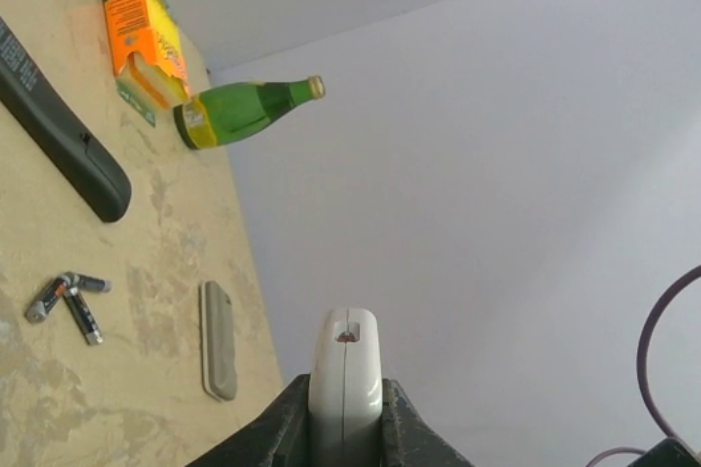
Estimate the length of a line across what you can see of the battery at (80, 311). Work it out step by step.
Physical span ≈ 4.2 cm
Endpoints: (69, 289), (98, 344)
Span in the image = √((98 - 69)² + (344 - 289)²) = 62 px
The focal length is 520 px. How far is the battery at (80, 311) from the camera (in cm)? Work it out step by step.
Depth = focal length × physical span / span in the image = 520 × 4.2 / 62 = 35.2 cm
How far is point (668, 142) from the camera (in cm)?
81.5
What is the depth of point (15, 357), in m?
0.288
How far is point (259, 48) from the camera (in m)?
0.859
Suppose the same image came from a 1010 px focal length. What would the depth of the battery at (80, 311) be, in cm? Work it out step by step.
Depth = focal length × physical span / span in the image = 1010 × 4.2 / 62 = 68.4 cm
